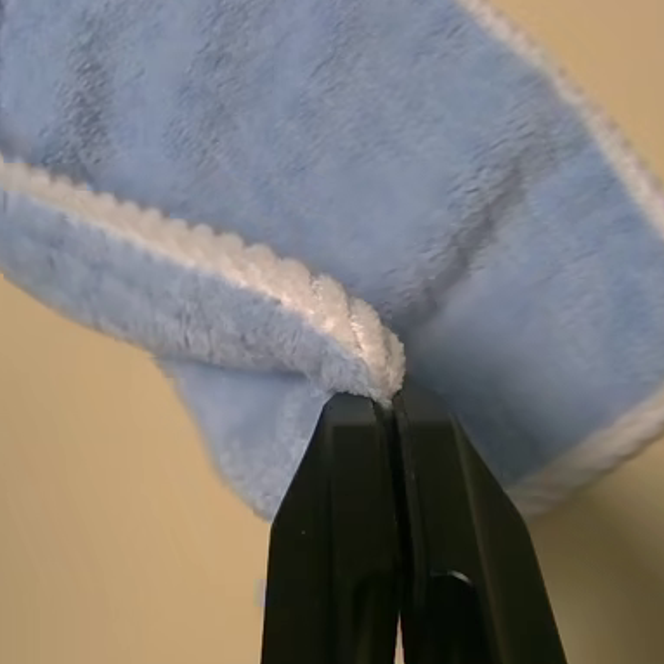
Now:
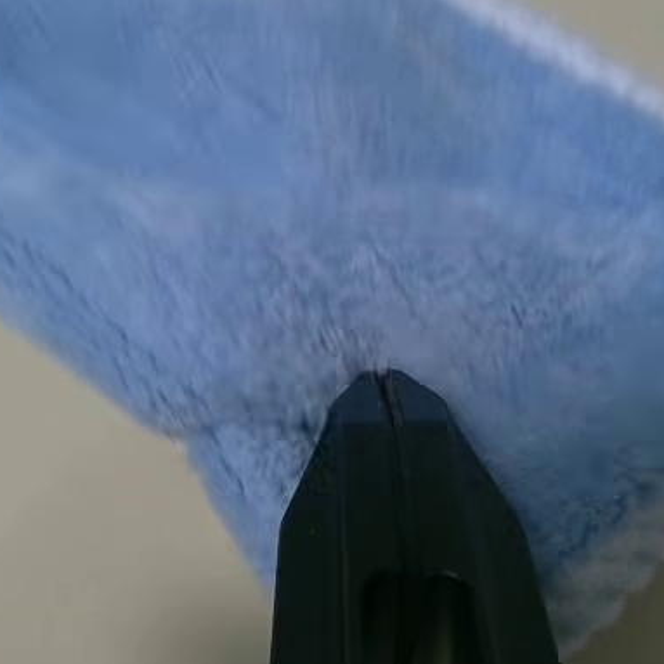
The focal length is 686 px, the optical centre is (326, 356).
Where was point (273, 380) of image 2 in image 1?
[394, 335]
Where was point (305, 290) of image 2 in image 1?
[428, 279]
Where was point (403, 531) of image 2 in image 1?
on the gripper
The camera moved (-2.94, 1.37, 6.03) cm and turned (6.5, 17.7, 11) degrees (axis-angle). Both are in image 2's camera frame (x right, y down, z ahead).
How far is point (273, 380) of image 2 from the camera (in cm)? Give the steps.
Match in image 1: (394, 335)
Lens distortion: small
Corrected for the turn = (394, 335) rotated by (-6.5, -17.7, -11) degrees = (183, 421)
Disparity in x = 183 - 273 = -90 px
Pixels from centre = 183 - 326 = -143 px
Depth = (focal length * move right - pixels from centre * move ahead) / disparity = (686 * (-2.94) - (-143) * 6.03) / (-90) = (-2016.84 - (-862.29)) / (-90) = -1154.55 / (-90) = 12.8 cm
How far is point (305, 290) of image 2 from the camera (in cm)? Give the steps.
Match in image 1: (428, 279)
Lens distortion: small
Corrected for the turn = (428, 279) rotated by (-6.5, -17.7, -11) degrees = (206, 360)
Disparity in x = 206 - 305 = -99 px
Pixels from centre = 206 - 326 = -120 px
Depth = (focal length * move right - pixels from centre * move ahead) / disparity = (686 * (-2.94) - (-120) * 6.03) / (-99) = (-2016.84 - (-723.6)) / (-99) = -1293.24 / (-99) = 13.1 cm
